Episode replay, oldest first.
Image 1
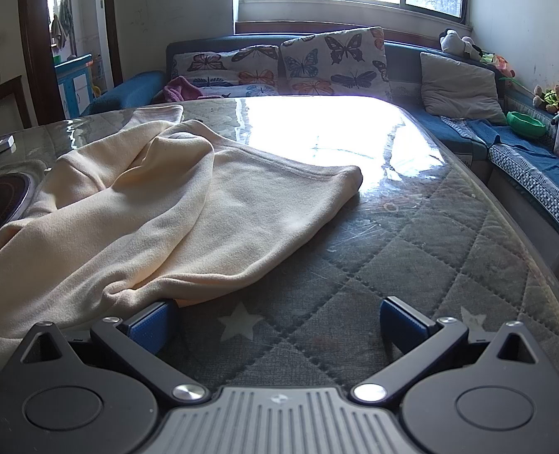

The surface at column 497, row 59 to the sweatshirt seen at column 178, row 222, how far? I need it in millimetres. 2550 mm
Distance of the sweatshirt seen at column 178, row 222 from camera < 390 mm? yes
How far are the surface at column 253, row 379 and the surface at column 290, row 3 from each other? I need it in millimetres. 2589 mm
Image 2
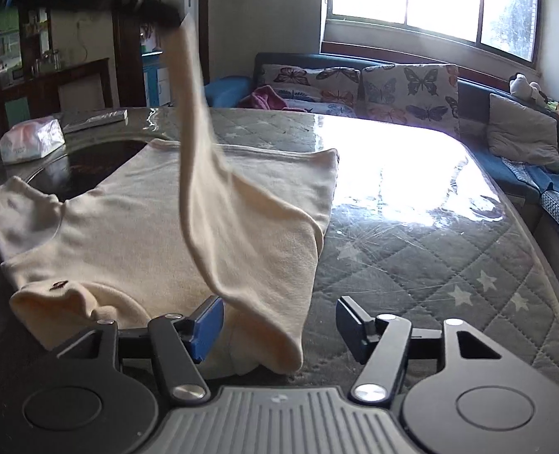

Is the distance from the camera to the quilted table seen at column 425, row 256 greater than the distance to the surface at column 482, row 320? yes
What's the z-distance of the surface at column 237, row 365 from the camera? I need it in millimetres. 137 mm
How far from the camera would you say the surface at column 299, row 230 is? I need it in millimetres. 236 mm
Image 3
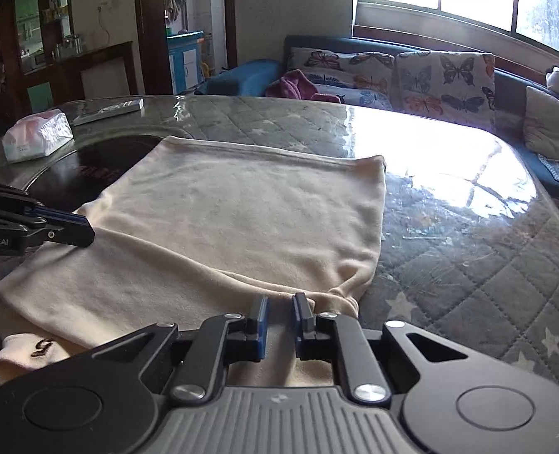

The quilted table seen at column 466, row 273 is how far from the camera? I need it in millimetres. 204 mm
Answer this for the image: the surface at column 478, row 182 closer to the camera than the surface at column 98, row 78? yes
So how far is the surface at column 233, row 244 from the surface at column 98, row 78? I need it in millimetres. 2821 mm
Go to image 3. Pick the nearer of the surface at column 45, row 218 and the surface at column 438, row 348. the surface at column 438, row 348
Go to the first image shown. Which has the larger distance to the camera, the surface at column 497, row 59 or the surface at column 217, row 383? the surface at column 497, row 59
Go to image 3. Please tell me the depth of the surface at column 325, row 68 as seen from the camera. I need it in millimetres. 1554 mm
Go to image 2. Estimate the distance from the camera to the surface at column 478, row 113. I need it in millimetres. 1593 mm
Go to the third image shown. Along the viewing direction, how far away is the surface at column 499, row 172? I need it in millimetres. 339 mm
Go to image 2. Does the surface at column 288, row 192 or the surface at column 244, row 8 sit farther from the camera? the surface at column 244, row 8
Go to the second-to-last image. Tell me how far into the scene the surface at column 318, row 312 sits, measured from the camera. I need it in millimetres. 196 mm
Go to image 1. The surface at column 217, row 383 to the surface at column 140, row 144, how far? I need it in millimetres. 233 mm
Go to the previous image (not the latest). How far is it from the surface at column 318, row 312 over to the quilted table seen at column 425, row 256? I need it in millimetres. 116 mm
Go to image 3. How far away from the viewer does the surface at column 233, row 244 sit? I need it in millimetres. 225 mm
